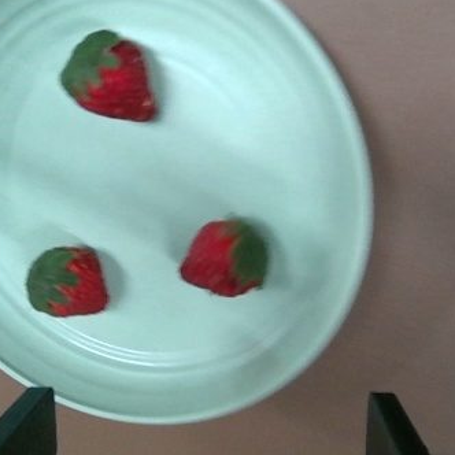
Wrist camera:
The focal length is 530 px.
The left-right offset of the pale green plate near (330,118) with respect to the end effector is 40 mm to the right.
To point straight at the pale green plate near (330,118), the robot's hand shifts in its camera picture up.
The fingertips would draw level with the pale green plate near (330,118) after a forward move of 33 mm.
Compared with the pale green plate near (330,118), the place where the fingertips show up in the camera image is lower.
